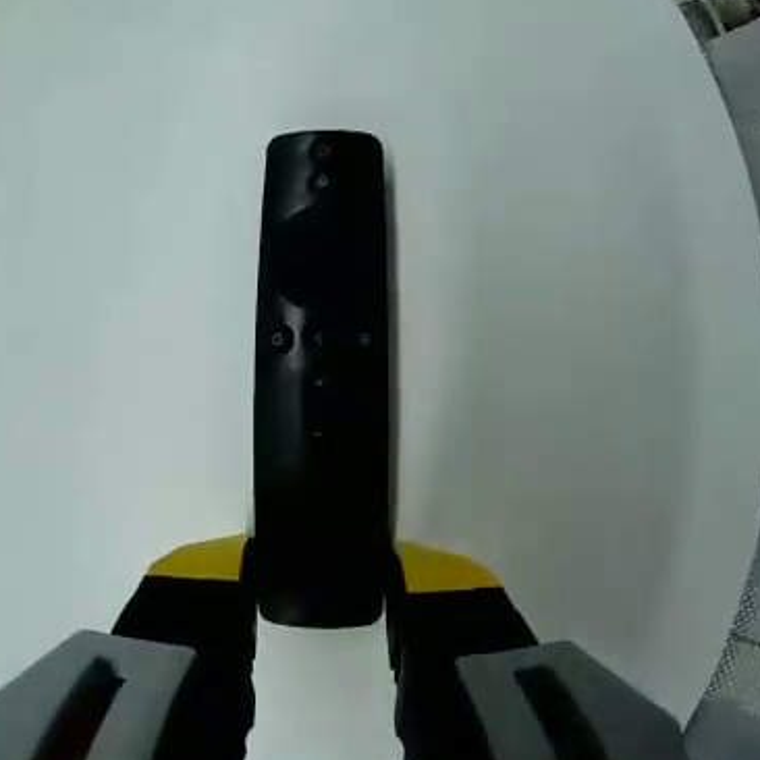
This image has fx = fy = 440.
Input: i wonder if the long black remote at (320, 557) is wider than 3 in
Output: No.
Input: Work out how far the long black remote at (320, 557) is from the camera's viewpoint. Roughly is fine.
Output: 4 in.
